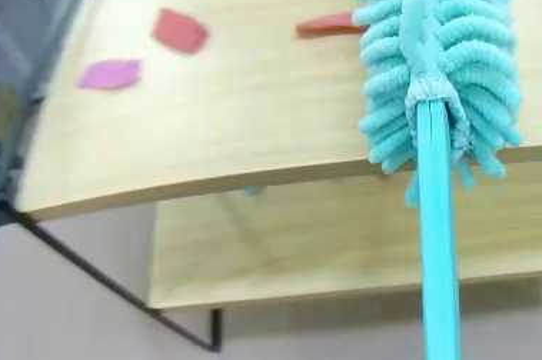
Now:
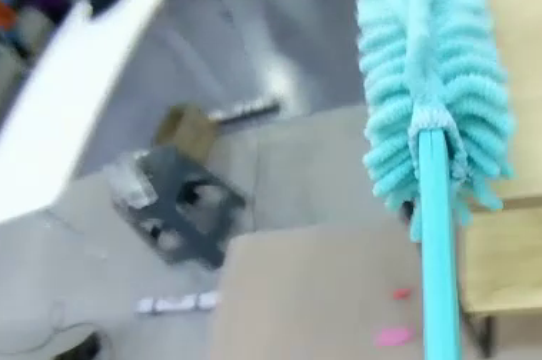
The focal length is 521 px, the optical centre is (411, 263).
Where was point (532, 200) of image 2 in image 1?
[122, 196]
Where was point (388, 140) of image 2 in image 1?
moved
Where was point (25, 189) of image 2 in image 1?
out of view
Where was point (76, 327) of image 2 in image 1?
out of view
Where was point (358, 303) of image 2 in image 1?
[93, 297]
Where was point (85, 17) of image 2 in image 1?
out of view
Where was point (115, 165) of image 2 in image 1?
out of view
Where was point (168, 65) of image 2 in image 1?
out of view
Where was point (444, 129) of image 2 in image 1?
moved
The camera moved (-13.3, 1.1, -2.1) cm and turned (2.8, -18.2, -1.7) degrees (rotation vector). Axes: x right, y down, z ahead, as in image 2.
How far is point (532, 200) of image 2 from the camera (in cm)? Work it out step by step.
Same point in image 1: (122, 196)
Lens distortion: too large to triangulate
Depth by eye ≈ 28.7 cm
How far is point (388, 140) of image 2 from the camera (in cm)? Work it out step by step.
Same point in image 1: it moved, so can't triangulate
Depth by eye ≈ 19.3 cm
